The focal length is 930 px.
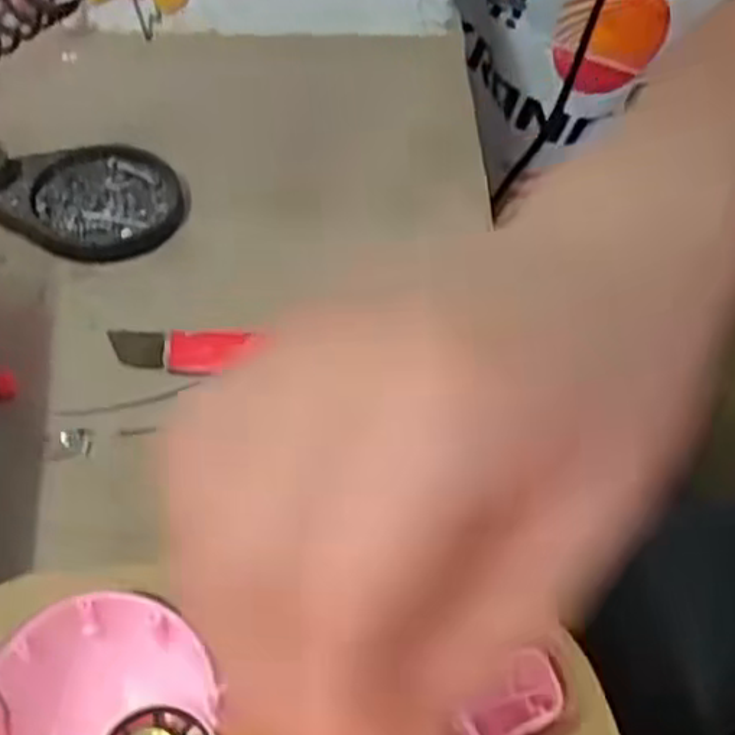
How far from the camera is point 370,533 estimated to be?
0.138 m

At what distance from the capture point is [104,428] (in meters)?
0.332

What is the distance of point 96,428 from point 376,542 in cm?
21.8

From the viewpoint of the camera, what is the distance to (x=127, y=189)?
41.8 cm

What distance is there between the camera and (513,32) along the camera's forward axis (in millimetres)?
777

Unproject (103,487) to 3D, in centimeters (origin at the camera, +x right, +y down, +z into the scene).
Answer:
(-9.3, 4.2, 31.6)

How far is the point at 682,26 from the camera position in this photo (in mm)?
717

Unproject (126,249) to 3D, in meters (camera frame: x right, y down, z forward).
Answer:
(-0.103, -0.049, 0.393)

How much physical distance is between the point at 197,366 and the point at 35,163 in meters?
0.138

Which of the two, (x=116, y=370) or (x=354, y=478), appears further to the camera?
(x=116, y=370)

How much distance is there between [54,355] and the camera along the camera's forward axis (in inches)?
13.84

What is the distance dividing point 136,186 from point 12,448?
14.8 centimetres

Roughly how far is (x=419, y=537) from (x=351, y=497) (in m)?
0.012

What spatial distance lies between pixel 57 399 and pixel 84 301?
5.2cm

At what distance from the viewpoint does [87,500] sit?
31.1 centimetres

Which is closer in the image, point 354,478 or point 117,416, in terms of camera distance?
point 354,478

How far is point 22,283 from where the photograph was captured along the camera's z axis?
0.379 metres

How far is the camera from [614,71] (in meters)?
0.744

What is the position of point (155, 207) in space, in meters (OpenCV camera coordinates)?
(-0.094, -0.069, 0.411)

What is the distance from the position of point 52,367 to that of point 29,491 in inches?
2.21
